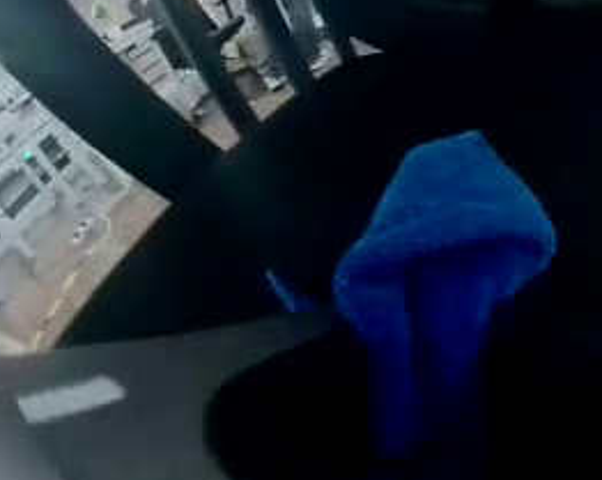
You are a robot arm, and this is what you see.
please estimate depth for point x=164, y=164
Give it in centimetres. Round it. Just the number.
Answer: 28
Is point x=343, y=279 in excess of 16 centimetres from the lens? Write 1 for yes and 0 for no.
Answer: 0
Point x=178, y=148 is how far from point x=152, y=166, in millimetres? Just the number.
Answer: 23
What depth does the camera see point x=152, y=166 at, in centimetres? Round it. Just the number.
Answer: 27
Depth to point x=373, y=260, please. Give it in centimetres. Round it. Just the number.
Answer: 9
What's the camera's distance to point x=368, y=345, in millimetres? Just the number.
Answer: 94
